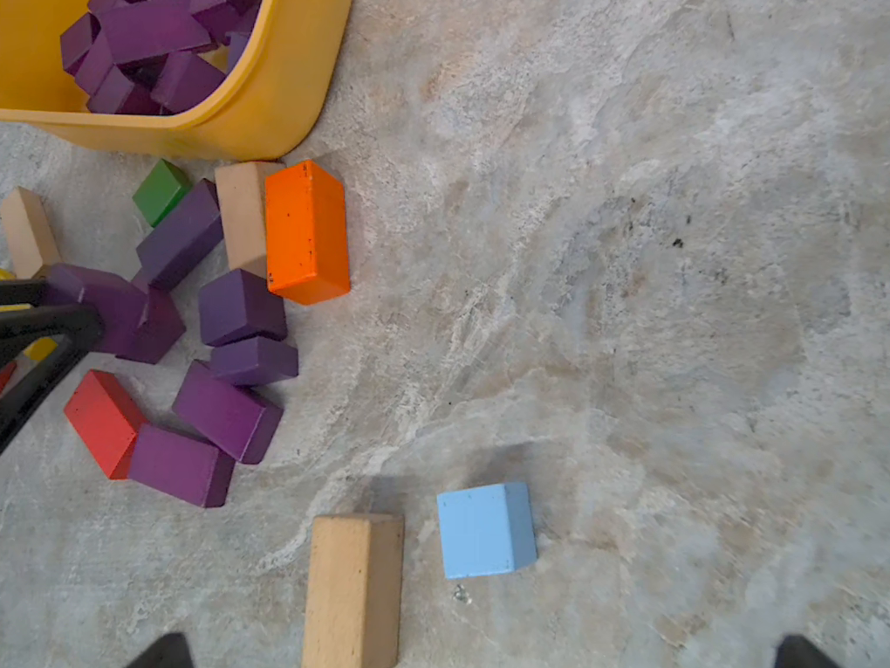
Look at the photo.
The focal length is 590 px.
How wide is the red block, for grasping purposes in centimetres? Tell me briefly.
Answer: About 3.7 cm across.
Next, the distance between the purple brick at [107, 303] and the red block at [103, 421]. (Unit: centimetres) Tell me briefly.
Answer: About 7.5 cm.
